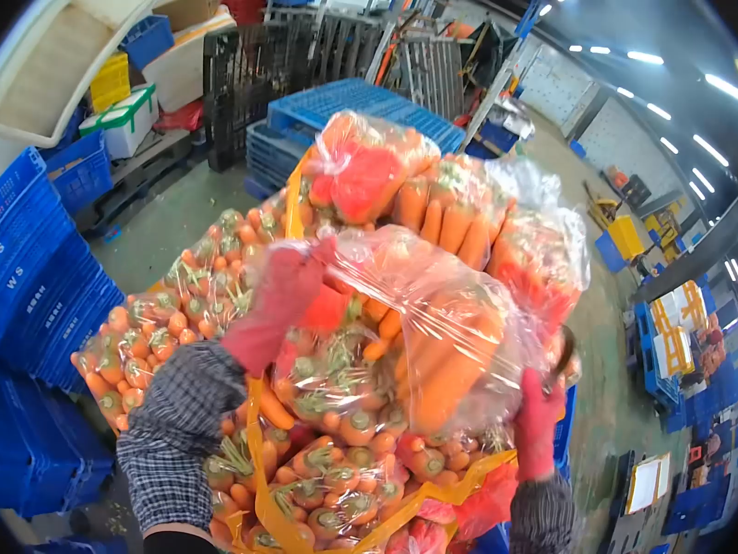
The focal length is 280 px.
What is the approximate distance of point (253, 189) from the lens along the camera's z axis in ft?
5.724

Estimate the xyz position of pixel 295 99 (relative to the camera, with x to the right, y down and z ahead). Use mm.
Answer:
(-448, -1090, 1445)

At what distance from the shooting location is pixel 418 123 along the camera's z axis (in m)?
1.723

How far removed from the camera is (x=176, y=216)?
162.8cm

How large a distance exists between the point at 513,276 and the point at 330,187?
453mm

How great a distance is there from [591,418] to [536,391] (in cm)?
238.7

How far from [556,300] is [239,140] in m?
2.458

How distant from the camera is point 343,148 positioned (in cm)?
57.4

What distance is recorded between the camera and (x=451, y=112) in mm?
2749

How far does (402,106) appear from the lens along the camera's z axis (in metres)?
1.863

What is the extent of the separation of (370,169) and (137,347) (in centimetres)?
60.8

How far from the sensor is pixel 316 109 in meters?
1.441

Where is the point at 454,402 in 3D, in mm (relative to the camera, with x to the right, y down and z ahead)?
(115, 168, 342)

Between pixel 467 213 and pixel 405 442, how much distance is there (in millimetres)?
526

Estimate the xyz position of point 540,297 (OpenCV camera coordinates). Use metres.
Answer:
(0.374, 0.043, 0.537)

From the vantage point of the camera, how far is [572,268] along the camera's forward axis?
511 millimetres

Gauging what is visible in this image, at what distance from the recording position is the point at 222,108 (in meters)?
1.540
